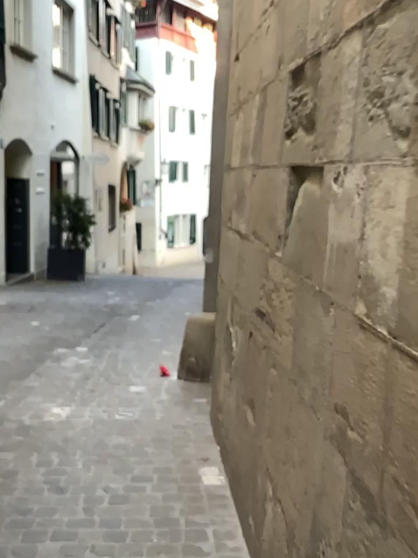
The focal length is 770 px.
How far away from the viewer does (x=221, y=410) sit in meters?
3.68

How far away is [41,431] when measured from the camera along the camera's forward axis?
159 inches

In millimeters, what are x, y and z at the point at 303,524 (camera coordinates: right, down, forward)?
(231, 600, 1922)

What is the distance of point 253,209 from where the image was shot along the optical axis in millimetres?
3192

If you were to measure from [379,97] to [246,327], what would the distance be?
173cm

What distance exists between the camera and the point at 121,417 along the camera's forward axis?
4343 mm

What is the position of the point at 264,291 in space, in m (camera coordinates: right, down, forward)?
(0.20, 0.04, 2.75)

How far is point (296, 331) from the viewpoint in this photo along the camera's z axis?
2.14m

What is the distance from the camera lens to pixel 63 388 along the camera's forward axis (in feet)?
16.2

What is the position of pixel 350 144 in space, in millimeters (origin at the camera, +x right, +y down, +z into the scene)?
(306, -291, 1676)

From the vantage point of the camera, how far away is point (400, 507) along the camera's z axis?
1248mm

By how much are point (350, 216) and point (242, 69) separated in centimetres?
220

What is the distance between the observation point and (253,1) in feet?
11.3

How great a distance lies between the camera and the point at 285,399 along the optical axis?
220 cm
